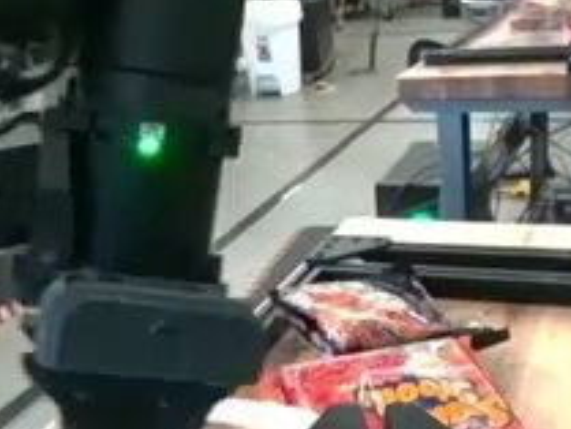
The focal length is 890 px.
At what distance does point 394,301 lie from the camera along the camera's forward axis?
63.2 centimetres

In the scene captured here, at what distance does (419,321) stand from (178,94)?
0.373 meters

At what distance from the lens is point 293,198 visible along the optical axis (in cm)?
398.0

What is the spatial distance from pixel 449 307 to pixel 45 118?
1.597ft

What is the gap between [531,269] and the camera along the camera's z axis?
0.718m

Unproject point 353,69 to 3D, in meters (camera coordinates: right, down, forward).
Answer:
(0.488, -1.010, 6.376)

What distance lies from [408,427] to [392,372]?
0.436 m

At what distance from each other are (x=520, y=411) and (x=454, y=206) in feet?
4.328

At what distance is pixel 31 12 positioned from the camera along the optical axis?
24.8cm

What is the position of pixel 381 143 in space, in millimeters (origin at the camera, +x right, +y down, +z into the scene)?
(506, -364, 4708)

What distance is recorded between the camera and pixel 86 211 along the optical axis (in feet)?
0.875

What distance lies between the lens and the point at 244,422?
1.380 ft

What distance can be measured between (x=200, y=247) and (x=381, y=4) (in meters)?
6.023

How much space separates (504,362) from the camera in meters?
0.602

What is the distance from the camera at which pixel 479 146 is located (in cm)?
191.0

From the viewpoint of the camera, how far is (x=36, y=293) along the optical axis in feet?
0.868

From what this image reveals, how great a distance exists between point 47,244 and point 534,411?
37.3 centimetres

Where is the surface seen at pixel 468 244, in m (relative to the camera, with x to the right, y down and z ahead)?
(0.160, 0.027, 0.772)
